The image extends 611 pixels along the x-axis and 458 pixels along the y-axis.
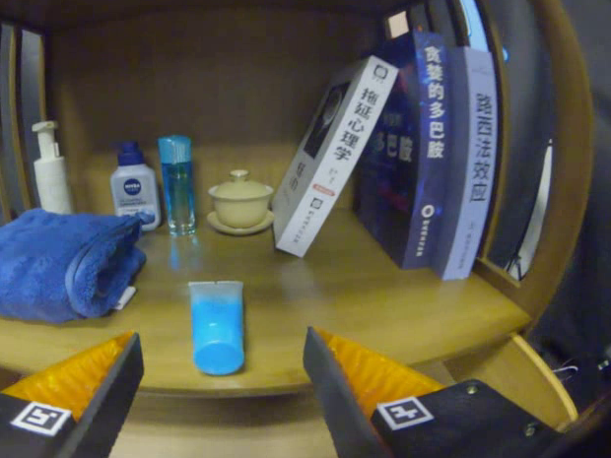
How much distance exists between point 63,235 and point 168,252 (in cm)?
13.6

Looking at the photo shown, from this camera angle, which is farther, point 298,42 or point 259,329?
point 298,42

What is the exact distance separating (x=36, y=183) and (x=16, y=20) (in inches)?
10.72

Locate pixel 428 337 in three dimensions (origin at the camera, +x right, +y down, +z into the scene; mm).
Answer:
(102, 97, 233)

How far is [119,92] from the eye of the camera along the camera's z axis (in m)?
0.371

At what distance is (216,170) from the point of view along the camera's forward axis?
459 millimetres

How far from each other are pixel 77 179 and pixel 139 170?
5.50 inches

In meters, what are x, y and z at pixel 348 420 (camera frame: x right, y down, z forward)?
(0.018, 0.070, 0.087)

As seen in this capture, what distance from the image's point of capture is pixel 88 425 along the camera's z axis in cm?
5.9

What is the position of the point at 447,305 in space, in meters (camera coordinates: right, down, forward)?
(0.136, 0.080, 0.273)

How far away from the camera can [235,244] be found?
1.257 feet

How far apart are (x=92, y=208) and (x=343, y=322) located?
421 millimetres

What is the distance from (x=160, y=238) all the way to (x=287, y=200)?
0.562 ft

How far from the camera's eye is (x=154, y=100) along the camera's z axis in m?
0.392

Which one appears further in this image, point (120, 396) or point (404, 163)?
point (404, 163)

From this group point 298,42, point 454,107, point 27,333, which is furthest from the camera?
point 298,42

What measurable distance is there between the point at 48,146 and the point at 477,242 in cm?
50.4

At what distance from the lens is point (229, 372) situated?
17.9 centimetres

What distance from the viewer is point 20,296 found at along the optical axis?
16.5cm

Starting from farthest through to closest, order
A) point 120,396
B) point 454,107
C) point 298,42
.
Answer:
1. point 298,42
2. point 454,107
3. point 120,396

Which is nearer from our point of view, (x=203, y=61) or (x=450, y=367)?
(x=450, y=367)

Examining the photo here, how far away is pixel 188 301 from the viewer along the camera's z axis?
0.259 metres

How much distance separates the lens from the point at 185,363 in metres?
0.188
